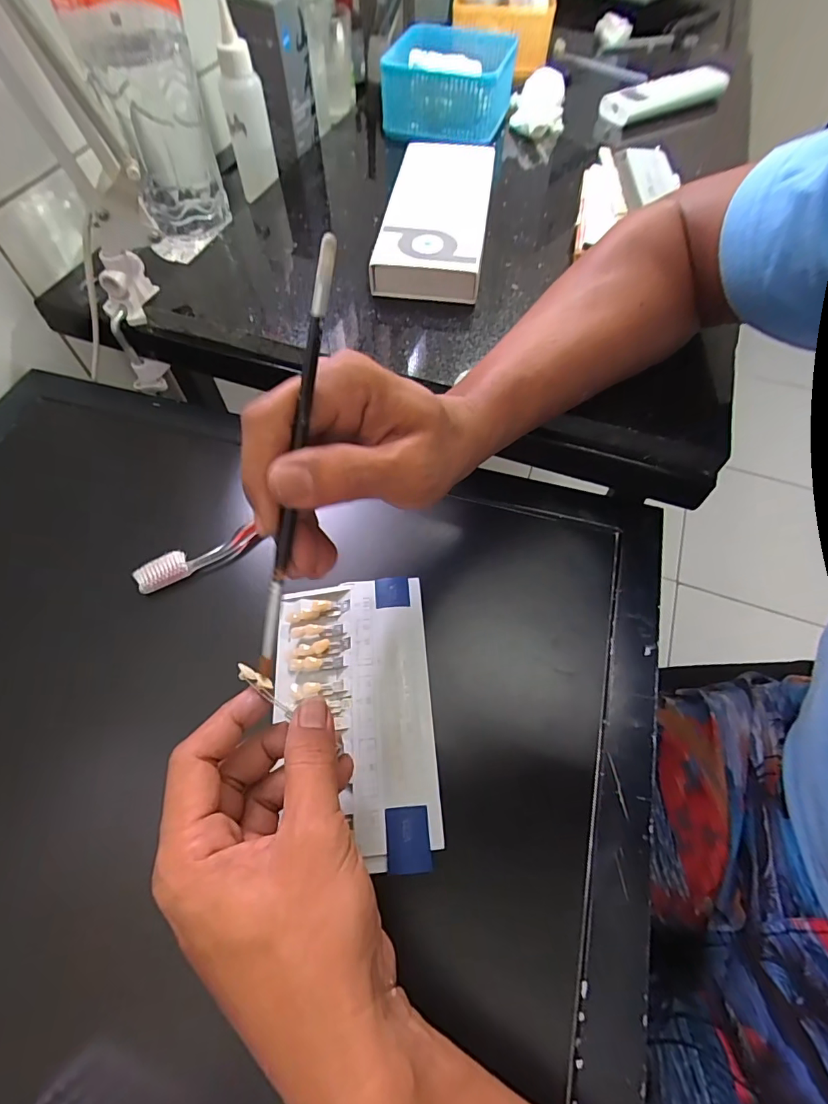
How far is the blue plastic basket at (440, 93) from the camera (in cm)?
56.9
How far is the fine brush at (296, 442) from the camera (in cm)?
20.7
